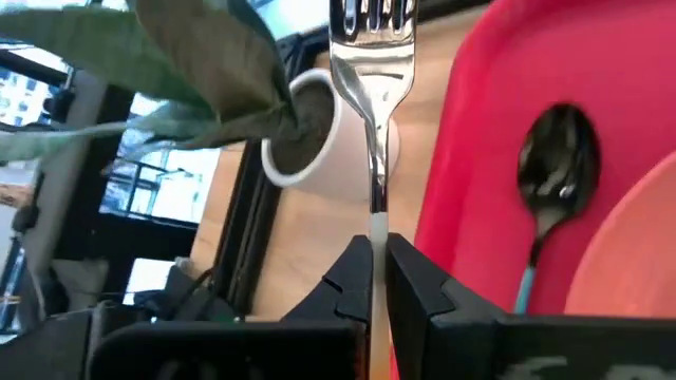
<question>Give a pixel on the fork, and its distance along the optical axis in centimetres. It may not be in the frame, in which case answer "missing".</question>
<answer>(372, 63), 10 cm</answer>
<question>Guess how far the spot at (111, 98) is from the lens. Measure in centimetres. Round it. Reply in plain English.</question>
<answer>Relative to the camera, the spot at (111, 98) sits at a depth of 59 cm.</answer>
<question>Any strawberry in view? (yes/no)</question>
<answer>No.</answer>
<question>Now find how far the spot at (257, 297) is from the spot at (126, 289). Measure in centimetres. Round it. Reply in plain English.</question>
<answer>The 3D distance between the spot at (126, 289) and the spot at (257, 297) comes to 41 cm.</answer>
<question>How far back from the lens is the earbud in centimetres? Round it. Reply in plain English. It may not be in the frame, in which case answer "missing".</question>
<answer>missing</answer>
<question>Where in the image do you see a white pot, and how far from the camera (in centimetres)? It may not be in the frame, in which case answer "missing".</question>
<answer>(314, 131), 26 cm</answer>
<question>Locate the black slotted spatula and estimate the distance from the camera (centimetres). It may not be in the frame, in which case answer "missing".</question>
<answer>missing</answer>
